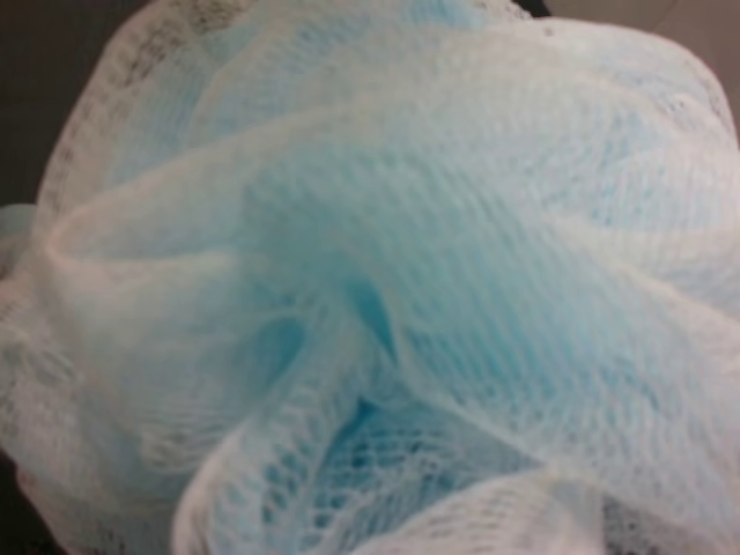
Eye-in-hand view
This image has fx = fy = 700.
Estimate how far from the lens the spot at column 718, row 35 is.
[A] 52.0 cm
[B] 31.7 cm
A
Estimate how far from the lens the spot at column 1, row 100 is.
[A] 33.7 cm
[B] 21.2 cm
A
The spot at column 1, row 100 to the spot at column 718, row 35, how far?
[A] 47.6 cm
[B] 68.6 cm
A
